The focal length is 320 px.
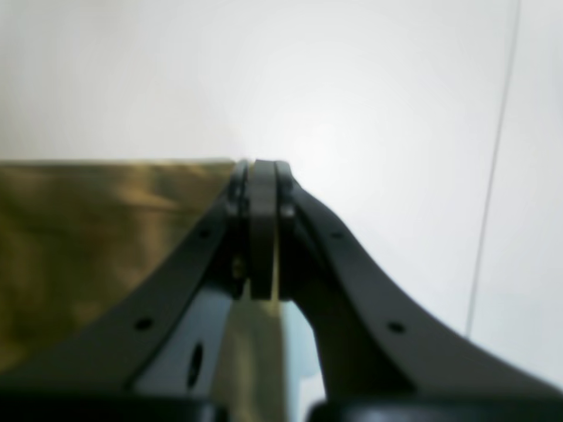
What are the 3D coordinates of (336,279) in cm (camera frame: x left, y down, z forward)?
(-1.2, 1.5, 6.9)

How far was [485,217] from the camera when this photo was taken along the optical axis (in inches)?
7.09

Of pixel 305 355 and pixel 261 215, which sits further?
pixel 305 355

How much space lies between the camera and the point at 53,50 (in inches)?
6.70

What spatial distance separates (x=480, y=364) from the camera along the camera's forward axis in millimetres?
50

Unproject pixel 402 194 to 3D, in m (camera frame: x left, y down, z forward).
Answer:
(-0.066, -0.009, 0.179)

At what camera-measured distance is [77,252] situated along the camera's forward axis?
16.4 cm

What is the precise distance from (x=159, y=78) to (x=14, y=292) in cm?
13.7

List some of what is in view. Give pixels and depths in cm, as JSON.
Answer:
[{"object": "t-shirt", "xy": [38, 234], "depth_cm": 16.2}]

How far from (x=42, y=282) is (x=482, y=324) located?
9.42 inches

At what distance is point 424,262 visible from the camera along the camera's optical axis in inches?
7.12

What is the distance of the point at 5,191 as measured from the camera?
0.16 meters

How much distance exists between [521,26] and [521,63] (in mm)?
20

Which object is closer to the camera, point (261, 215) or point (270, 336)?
point (261, 215)

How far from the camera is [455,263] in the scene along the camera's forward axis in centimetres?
18.1

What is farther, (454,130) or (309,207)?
(454,130)

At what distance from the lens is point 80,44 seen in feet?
0.56

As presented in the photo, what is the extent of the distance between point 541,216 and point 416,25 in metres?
0.12
